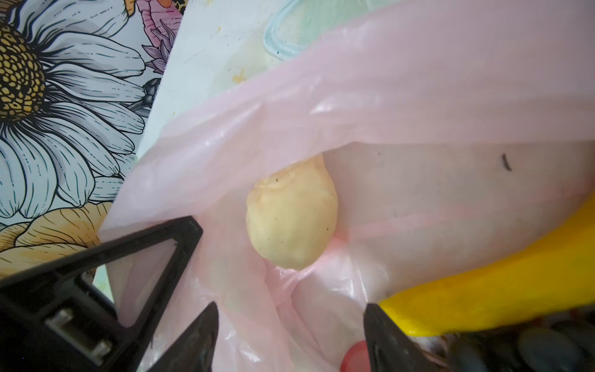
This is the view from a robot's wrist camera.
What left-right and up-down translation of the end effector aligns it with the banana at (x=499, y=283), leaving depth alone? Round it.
0.11 meters to the right, then 0.00 meters up

